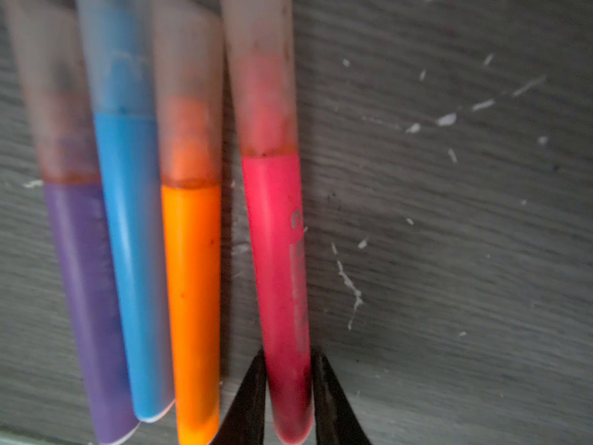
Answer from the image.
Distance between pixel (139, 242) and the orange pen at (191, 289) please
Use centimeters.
Roughly 1.8 cm.
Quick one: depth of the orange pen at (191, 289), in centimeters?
About 6.9 cm from the camera.
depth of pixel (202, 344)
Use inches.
It's roughly 3.0 in from the lens.
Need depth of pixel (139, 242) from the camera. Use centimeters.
6.5 cm.
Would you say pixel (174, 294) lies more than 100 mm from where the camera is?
no
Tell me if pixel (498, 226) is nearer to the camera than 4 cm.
no
